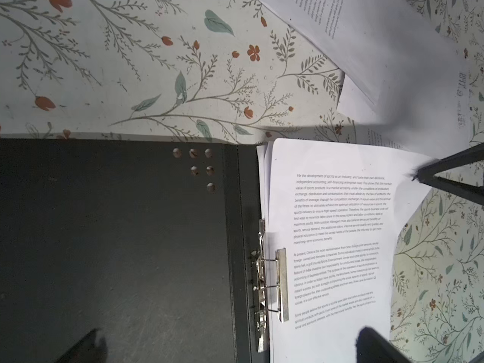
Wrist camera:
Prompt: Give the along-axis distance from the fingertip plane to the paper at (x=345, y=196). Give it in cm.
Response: about 22.9 cm

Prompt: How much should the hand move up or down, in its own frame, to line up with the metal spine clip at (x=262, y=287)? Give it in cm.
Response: 10.8 cm down

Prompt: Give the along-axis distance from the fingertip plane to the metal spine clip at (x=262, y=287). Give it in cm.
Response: about 13.5 cm

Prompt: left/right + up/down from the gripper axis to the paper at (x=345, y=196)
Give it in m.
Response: 0.149 m to the right and 0.057 m down

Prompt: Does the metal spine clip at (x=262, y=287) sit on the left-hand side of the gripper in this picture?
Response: no

